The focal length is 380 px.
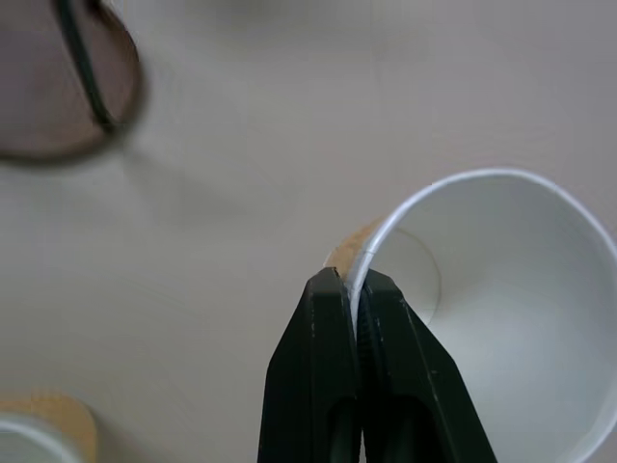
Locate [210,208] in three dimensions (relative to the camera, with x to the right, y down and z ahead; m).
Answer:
(-0.055, -0.014, 0.225)

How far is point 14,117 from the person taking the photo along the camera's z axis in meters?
0.188

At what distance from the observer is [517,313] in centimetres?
12.1

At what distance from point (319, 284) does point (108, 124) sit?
183mm

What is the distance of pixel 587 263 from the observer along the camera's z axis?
9.6 cm

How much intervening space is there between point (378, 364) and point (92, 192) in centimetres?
19.1

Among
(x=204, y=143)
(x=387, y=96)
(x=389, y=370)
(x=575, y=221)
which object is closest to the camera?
(x=389, y=370)

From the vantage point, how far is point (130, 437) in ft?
0.637

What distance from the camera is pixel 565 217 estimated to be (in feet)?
0.296

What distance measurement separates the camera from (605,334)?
0.313 feet

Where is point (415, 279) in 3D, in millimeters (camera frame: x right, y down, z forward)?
(43, 18, 148)

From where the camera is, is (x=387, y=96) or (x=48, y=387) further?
(x=387, y=96)

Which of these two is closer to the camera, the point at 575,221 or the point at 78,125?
the point at 575,221

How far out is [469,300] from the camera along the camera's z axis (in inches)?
5.43

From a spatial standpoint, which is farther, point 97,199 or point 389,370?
point 97,199

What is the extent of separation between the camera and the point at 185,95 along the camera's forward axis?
228 millimetres

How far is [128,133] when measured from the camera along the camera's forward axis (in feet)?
0.696

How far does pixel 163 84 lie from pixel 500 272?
0.204 metres

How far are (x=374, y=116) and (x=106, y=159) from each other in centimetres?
18.4

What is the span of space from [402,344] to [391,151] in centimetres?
23.9

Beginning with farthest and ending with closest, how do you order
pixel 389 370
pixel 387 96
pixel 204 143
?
pixel 387 96
pixel 204 143
pixel 389 370

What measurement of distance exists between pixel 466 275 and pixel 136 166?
17.8cm

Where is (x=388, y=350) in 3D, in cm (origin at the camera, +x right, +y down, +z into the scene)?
(1.4, 2.0, 6.4)
